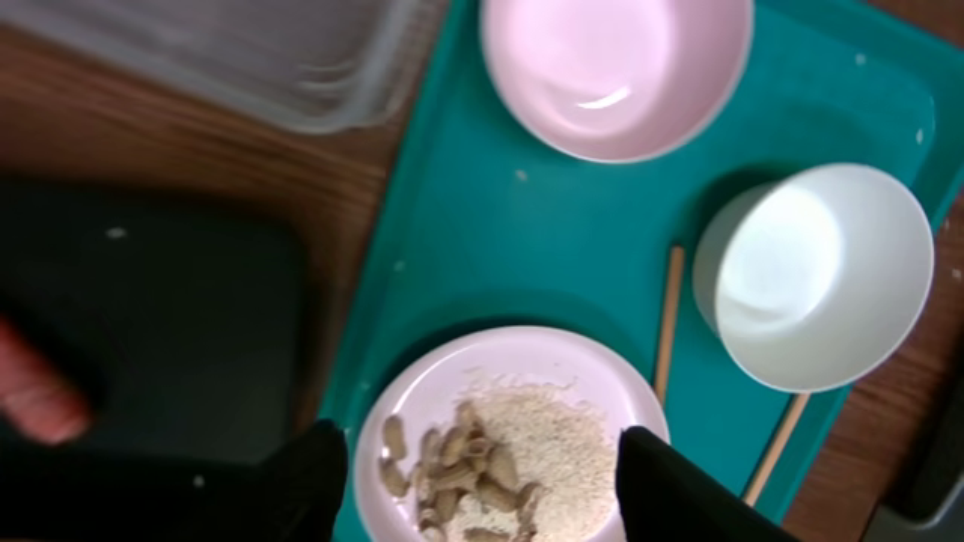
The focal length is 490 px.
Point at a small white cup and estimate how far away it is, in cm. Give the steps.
Location: (815, 261)
Edge pixels: (785, 179), (852, 381)
Span in pixels = √((852 - 785)² + (381 - 179)²) = 213 px
Real span ≈ 11.4 cm
Depth = focal length × real span / span in pixels = 490 × 11.4 / 213 = 26.2 cm
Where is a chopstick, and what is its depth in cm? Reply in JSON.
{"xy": [799, 404], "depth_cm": 30.9}
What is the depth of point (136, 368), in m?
0.27
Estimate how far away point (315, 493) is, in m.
0.08
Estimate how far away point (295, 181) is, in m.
0.26
